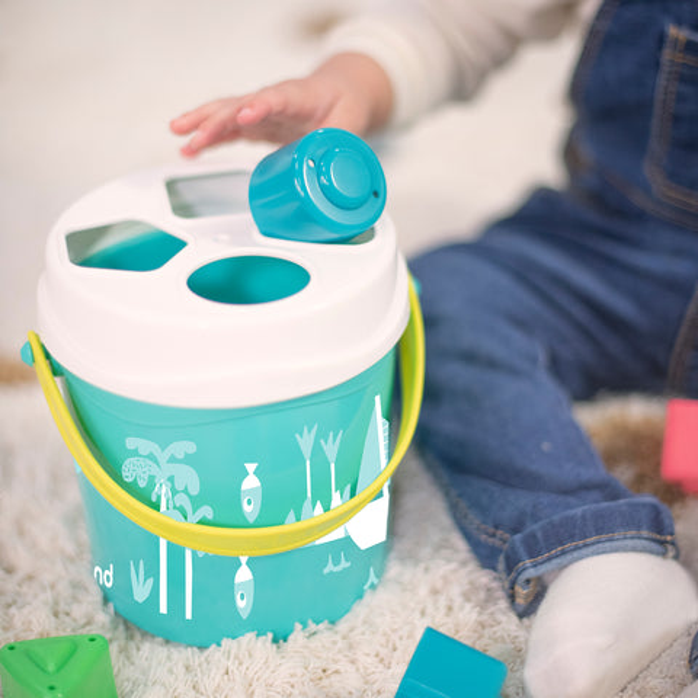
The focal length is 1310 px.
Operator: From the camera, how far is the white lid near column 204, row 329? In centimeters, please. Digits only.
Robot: 51.9
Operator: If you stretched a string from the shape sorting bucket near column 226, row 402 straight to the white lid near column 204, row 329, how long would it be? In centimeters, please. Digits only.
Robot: 3.1
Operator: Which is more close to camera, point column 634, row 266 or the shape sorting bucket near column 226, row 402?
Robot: shape sorting bucket near column 226, row 402
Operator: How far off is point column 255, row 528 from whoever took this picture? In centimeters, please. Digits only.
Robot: 56.0
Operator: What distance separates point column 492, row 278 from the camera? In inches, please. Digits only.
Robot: 29.8
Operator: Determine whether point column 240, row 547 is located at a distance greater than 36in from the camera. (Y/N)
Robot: N
